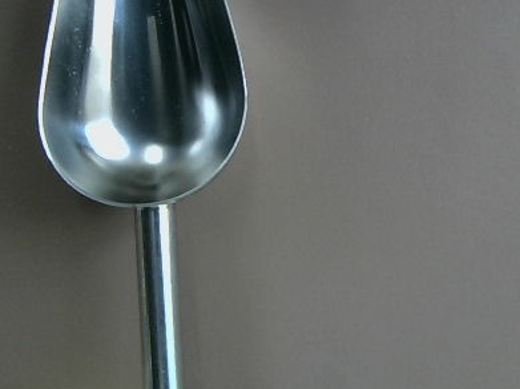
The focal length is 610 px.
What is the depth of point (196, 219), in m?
0.328
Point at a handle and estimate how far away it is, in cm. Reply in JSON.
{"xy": [153, 222], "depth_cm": 29.5}
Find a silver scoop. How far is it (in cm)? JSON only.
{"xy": [141, 106], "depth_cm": 30.0}
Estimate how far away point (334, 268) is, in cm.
33.0
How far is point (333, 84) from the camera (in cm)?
32.5
